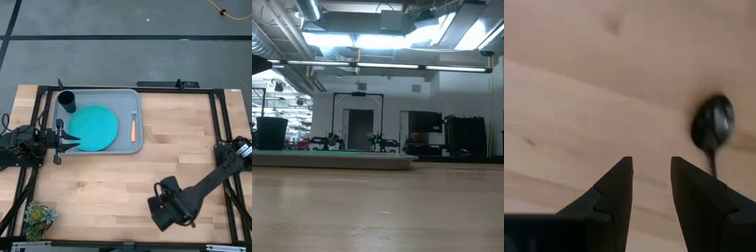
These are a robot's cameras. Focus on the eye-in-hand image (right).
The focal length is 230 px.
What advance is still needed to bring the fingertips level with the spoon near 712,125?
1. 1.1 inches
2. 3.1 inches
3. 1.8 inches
2. 3.1 inches
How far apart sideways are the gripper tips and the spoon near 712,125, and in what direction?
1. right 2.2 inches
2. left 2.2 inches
1. right 2.2 inches
